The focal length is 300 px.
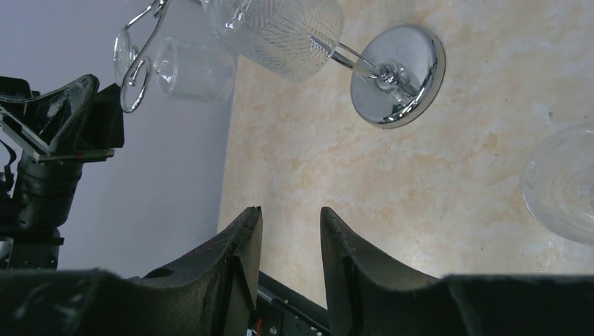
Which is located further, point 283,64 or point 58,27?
point 58,27

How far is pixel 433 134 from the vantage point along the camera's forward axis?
0.391 metres

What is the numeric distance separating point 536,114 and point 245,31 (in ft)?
0.993

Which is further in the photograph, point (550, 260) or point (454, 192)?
point (454, 192)

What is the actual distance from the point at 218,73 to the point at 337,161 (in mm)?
253

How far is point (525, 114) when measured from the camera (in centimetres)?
31.4

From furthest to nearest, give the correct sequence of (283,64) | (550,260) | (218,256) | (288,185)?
(288,185) > (550,260) > (283,64) > (218,256)

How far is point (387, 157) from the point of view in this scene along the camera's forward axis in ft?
1.454

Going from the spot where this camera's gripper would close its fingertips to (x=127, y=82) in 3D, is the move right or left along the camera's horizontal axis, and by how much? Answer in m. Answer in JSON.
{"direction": "left", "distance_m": 0.130}

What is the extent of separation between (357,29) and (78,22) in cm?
63.6

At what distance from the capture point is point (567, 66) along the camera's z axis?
0.292m

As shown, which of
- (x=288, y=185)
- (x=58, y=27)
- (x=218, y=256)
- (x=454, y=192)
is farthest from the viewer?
(x=58, y=27)

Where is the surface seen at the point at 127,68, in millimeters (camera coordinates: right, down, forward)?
(-165, -99, 291)

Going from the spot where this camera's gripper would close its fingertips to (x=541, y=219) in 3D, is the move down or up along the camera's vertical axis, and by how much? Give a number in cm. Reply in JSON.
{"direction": "down", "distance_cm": 2.8}

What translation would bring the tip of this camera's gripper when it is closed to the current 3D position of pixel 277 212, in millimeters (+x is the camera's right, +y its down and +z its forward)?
(-39, 69, 493)

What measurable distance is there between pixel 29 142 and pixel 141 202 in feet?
1.680

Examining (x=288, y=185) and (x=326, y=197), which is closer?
(x=326, y=197)

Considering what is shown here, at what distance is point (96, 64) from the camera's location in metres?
0.713

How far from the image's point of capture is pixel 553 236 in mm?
286

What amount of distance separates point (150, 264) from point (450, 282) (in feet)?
3.001

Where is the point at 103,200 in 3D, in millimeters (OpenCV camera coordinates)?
(-476, 75, 737)

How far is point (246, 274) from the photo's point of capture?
99mm

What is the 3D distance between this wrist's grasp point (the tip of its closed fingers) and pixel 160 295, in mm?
108

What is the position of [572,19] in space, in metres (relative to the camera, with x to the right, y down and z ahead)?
(0.269, -0.147, 0.293)

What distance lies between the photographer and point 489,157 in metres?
0.337

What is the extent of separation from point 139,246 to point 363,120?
26.29 inches

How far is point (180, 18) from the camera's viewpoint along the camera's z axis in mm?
826
